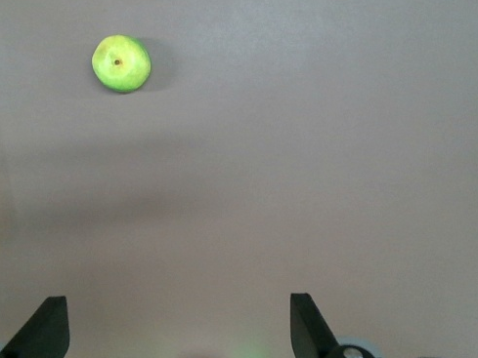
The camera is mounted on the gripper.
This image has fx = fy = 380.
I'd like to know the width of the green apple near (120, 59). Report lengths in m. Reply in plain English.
The breadth of the green apple near (120, 59) is about 0.08 m.

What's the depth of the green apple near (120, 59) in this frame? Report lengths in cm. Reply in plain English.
The estimated depth of the green apple near (120, 59) from the camera is 52 cm.

